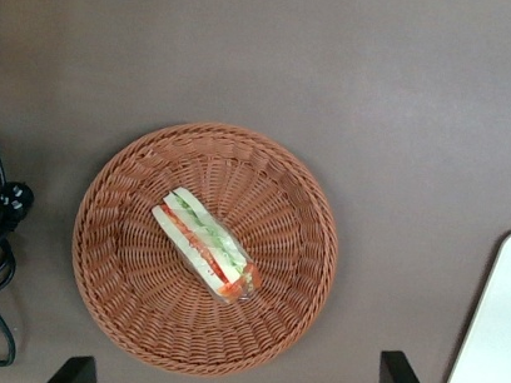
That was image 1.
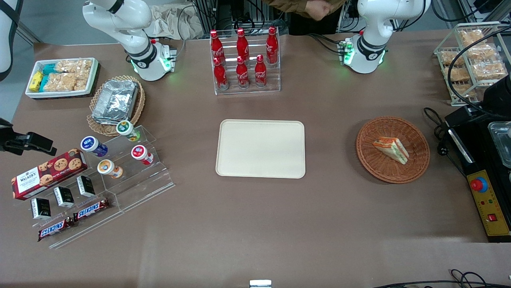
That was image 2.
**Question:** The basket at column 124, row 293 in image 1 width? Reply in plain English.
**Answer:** From the image, the width of the basket at column 124, row 293 in image 1 is estimated at 29.4 centimetres.

